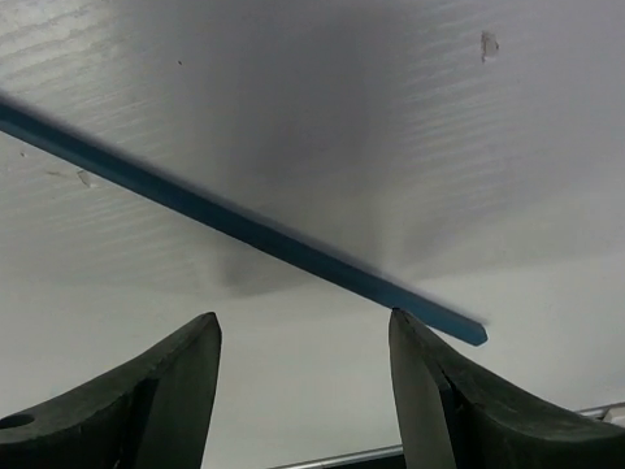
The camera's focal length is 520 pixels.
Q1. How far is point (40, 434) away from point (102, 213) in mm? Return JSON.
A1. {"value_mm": 80}

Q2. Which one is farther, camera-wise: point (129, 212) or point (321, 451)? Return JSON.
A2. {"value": "point (321, 451)"}

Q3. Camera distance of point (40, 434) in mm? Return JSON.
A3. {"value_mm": 63}

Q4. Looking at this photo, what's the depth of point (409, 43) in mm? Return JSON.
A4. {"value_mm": 106}

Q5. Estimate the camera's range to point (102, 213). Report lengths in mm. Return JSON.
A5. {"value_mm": 134}

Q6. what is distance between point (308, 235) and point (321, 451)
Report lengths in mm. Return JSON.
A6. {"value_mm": 202}

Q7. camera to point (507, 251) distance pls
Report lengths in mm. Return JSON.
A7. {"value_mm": 166}

